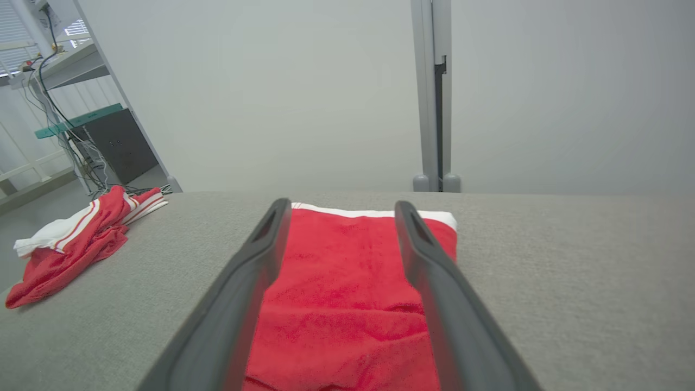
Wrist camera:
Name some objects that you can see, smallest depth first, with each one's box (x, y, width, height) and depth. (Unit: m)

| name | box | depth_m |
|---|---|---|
| red towel | [244, 204, 213, 187] | 0.151 |
| gray desk | [0, 193, 695, 198] | 0.185 |
| red towel | [5, 186, 162, 122] | 0.344 |
| white partition panel | [451, 0, 244, 194] | 0.447 |
| white partition panel | [77, 0, 345, 192] | 0.662 |

